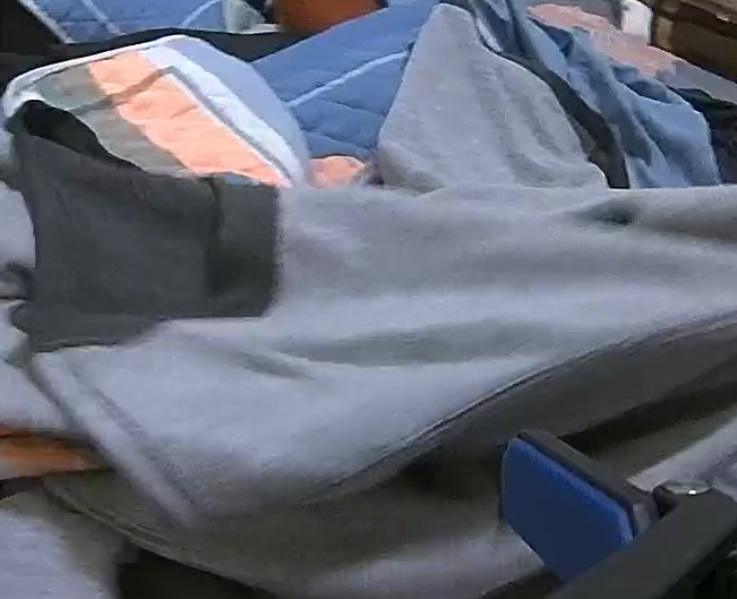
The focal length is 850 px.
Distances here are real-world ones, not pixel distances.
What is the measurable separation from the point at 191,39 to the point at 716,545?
1.771ft

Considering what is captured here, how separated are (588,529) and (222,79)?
476 mm

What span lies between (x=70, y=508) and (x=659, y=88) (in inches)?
24.00

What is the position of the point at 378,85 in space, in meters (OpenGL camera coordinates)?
(0.009, 0.142, -0.555)

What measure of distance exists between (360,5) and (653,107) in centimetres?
26.9

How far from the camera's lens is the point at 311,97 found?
546 mm

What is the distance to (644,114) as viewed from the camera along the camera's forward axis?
659 mm

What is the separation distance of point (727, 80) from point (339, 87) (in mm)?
1056

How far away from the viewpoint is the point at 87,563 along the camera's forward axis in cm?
28.2

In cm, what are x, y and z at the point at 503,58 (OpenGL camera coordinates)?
(9.6, 16.3, -56.3)

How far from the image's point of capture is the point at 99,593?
0.276m

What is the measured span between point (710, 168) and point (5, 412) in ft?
1.853

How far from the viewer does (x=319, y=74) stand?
0.551 metres

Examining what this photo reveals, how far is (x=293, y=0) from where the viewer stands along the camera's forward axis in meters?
0.597

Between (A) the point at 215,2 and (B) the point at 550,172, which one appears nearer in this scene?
(B) the point at 550,172

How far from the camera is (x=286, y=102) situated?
54.1 cm

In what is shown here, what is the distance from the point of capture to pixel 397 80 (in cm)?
56.0

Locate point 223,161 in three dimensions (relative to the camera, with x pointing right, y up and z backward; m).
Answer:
(-0.085, 0.081, -0.491)

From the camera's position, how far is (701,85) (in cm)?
126.3
